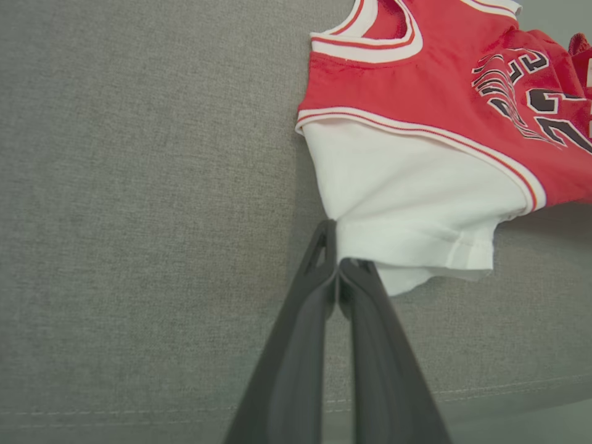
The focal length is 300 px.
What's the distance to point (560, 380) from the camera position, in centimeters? It's about 21.3cm away.
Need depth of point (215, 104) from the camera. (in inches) Around 7.0in.
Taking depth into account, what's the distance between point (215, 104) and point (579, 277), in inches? Looks like 12.3in.
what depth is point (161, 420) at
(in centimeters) Close to 14.7cm.
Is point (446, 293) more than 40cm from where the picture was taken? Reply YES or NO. NO
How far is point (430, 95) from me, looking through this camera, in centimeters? The camera is 20.9cm from point (430, 95).
